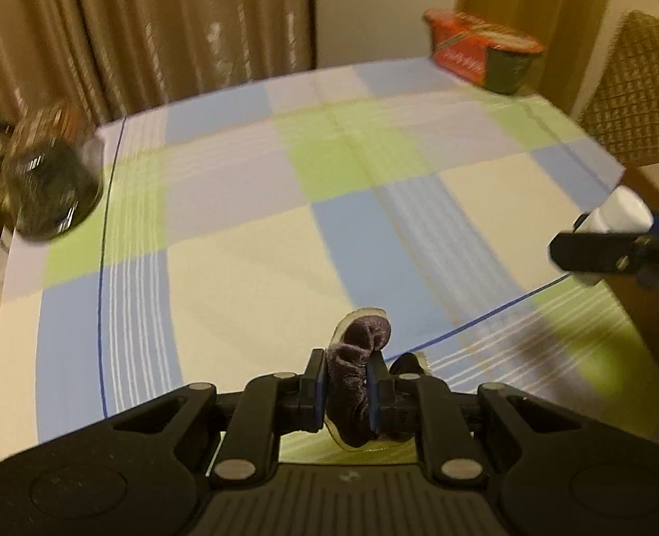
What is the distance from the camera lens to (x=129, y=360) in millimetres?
280

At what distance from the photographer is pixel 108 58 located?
1049mm

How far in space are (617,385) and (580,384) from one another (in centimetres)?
4.0

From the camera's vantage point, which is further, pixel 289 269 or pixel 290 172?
pixel 290 172

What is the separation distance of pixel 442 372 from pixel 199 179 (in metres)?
0.318

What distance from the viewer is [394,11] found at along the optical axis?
775mm

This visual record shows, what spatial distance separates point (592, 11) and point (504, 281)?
901 millimetres

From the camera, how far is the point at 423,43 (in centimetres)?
72.9

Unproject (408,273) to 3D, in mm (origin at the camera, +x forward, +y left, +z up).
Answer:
(328, -68, -5)

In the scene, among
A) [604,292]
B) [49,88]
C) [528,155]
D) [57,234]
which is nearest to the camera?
[604,292]

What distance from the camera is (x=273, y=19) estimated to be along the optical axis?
120.2cm

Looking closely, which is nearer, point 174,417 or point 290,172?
point 174,417

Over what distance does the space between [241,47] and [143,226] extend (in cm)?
118.7

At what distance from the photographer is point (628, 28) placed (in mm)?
571

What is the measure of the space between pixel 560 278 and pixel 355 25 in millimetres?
990

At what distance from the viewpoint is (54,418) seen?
0.245 metres

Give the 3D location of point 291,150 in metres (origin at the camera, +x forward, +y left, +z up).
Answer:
(0.432, 0.044, 0.135)

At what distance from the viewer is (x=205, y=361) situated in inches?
11.11

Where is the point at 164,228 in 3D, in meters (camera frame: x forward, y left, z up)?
(0.364, 0.166, 0.039)

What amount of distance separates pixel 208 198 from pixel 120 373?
0.199m

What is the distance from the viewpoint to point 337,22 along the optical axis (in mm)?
1089

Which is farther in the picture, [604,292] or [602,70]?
[602,70]

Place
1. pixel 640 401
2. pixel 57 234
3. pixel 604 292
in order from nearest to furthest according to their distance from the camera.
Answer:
pixel 640 401 < pixel 604 292 < pixel 57 234
